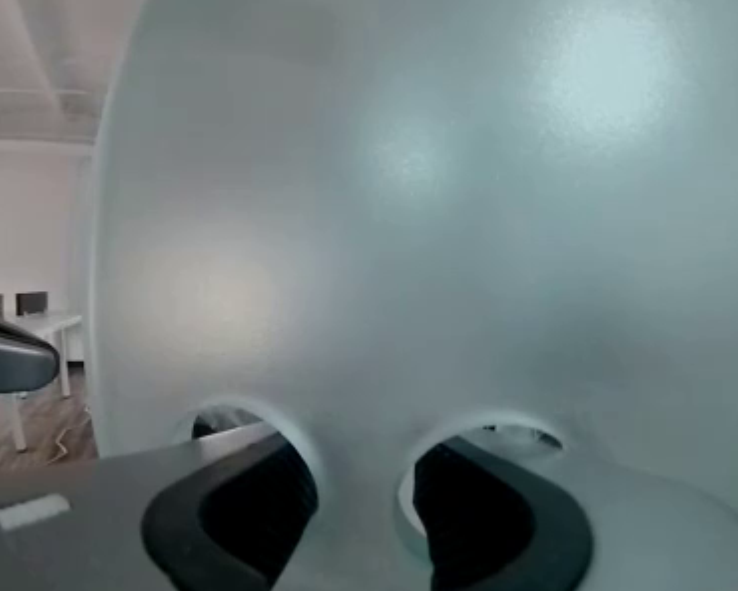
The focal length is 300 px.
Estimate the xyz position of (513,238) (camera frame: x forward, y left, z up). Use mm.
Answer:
(94, -49, 19)

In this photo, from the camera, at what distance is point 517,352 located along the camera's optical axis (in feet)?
0.318

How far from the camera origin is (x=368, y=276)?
0.334 ft

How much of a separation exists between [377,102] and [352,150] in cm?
2.1

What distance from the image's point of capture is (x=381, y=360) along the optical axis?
10.4 centimetres

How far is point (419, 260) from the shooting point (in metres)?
0.100

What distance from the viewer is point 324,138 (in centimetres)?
9.9

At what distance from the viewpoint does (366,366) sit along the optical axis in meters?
0.104

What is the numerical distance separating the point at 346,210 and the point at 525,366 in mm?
83

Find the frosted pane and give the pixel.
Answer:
(541, 134)

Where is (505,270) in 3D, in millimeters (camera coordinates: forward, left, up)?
(95, -46, 8)

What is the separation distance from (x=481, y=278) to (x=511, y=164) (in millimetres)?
41

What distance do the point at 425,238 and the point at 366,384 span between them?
0.055 meters

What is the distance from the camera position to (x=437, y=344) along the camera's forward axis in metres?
0.101

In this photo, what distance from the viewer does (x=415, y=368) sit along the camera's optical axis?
0.103m
